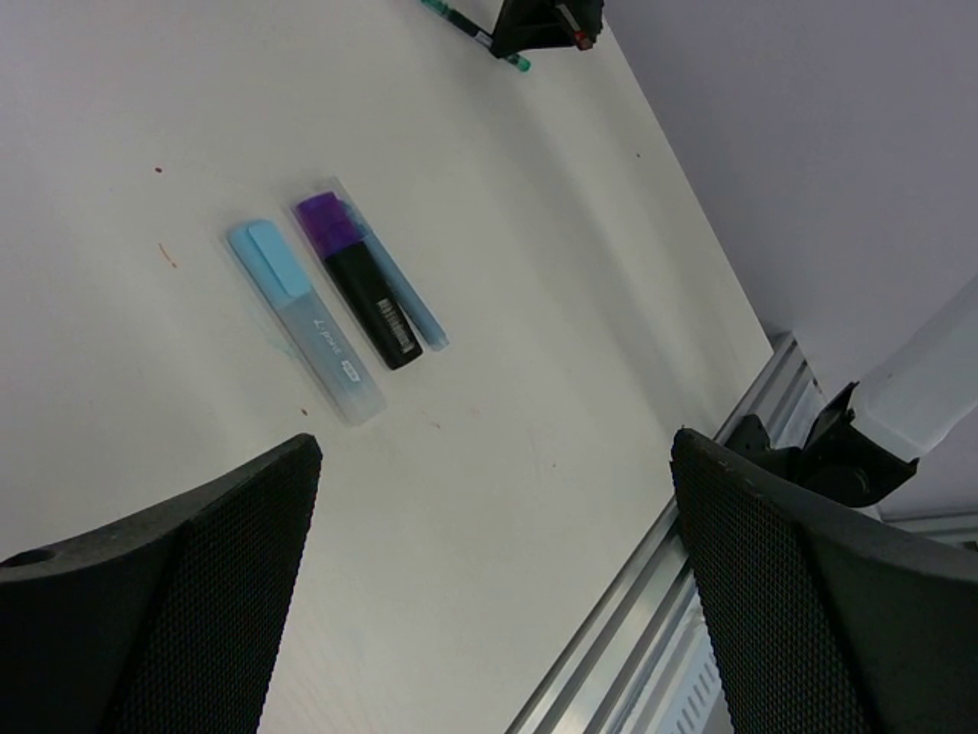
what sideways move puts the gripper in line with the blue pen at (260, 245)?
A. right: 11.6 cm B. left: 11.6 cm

B. left: 11.6 cm

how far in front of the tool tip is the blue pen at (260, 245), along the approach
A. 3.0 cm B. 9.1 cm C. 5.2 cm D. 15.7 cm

D. 15.7 cm

